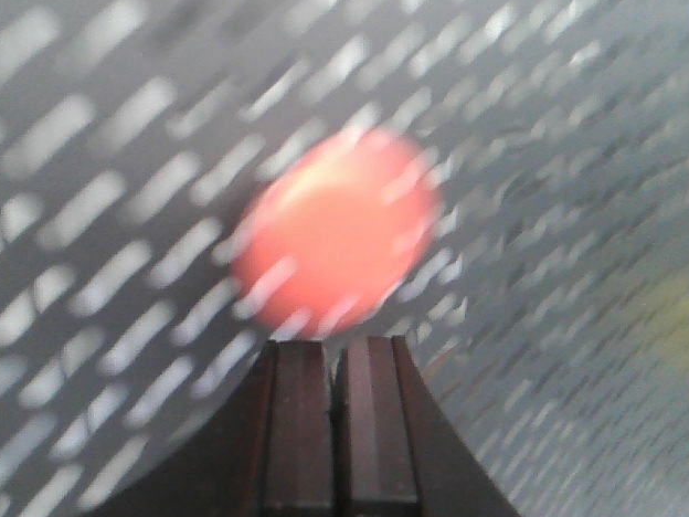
[request] If I'm looking through this camera, how far away is the blurred red button seen at (336, 232)? Give it in inches. Tell me briefly.
[reply] 5.3 inches or so.
[request] The point at (531, 282): how much farther than the point at (360, 217)? Give it in inches. Tell me briefly.
[reply] by 2.7 inches
[request] The blurred red button seen at (336, 232) is how far from the point at (460, 66)? Give it in inches. Tell me briefly.
[reply] Straight line: 2.6 inches.
[request] Find the depth of the point at (460, 66). Give it in inches. Tell me briefly.
[reply] 6.3 inches or so.
[request] Distance of the point at (287, 108) from camera < 3 inches? True or false?
[reply] False.
[request] Do you think the point at (239, 355) or the point at (45, 343) is closer to the camera? Tell me briefly.
[reply] The point at (45, 343), it seems.
[request] Checking: how far is the point at (108, 413) from my camera right now? Give it in inches. Tell me briefly.
[reply] 5.8 inches or so.
